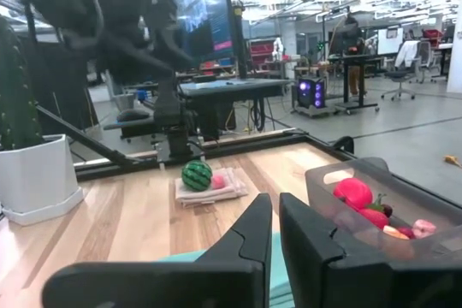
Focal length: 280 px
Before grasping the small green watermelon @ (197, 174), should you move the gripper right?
no
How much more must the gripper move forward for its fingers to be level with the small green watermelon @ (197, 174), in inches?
15.3 in
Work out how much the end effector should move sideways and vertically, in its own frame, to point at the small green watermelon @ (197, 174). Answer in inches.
4.3 in to the left, then 6.5 in down
